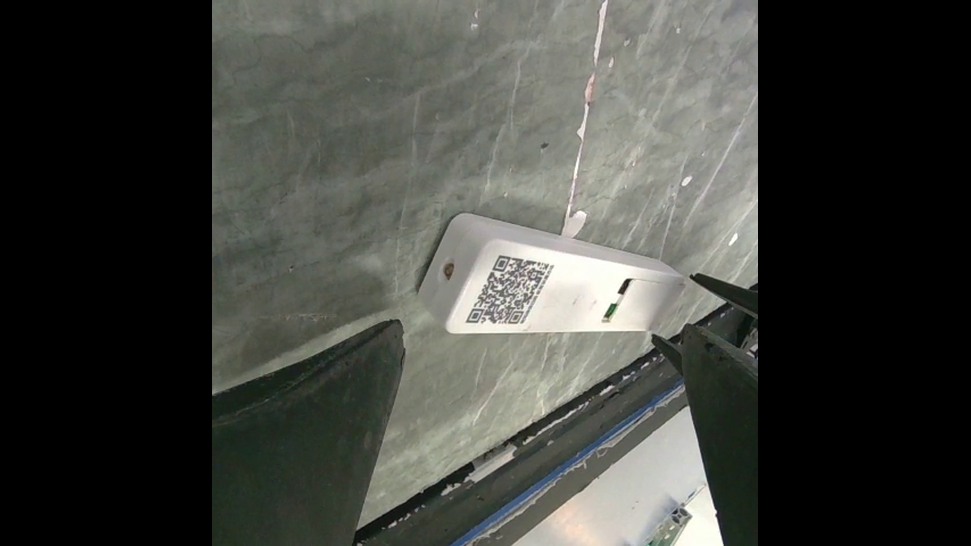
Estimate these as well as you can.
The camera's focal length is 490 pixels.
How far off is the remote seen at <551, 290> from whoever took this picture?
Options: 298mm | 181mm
181mm

